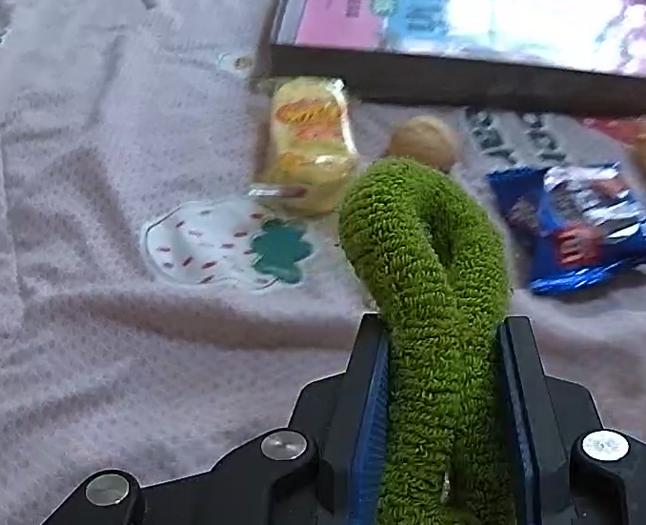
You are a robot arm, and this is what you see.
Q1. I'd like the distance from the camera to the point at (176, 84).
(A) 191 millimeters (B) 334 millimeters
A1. B

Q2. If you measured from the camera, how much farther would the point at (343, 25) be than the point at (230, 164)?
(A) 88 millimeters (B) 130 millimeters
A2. A

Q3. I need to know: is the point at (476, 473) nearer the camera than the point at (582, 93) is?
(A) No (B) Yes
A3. B

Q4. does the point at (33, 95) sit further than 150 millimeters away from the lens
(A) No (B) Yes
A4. B

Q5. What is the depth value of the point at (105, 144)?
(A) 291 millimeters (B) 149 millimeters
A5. A

